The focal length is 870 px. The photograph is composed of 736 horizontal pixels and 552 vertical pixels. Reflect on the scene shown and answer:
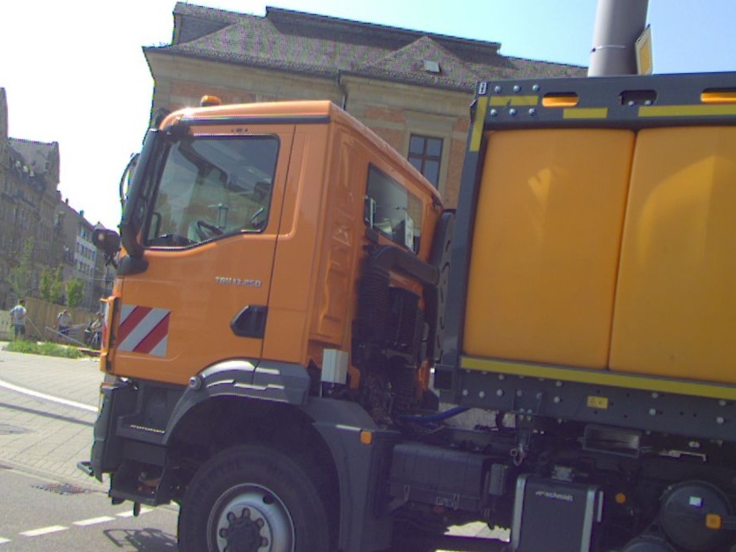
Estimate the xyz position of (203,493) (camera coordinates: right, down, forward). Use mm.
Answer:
(-1200, 1523, 6171)

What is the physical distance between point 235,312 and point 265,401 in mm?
601

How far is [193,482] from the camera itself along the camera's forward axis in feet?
19.4

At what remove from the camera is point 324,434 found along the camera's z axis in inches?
212

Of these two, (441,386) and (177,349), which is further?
(441,386)

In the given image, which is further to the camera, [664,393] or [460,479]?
[460,479]

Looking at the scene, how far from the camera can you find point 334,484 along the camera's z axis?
480 cm

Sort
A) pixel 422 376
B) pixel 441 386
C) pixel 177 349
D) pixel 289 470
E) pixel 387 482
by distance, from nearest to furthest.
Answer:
pixel 387 482 → pixel 289 470 → pixel 177 349 → pixel 422 376 → pixel 441 386

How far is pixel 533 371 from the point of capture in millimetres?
4340

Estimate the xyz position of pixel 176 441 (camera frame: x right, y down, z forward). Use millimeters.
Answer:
(-1163, 962, 5150)

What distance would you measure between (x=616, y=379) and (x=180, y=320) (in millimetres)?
2567

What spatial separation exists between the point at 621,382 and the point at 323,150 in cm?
209

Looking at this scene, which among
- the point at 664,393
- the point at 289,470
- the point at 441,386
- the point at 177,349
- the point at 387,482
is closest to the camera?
the point at 664,393

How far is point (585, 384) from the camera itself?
4.25 m

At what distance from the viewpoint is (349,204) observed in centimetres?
509

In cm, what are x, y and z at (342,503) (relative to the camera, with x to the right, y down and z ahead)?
(-14, 117, 456)

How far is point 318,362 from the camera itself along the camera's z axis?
490cm

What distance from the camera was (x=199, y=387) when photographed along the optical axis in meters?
5.16

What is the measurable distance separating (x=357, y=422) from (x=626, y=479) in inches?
56.1

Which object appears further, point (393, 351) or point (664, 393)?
point (393, 351)

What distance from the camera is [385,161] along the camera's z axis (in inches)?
219

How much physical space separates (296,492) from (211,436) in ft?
2.67

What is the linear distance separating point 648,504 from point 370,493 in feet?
4.75
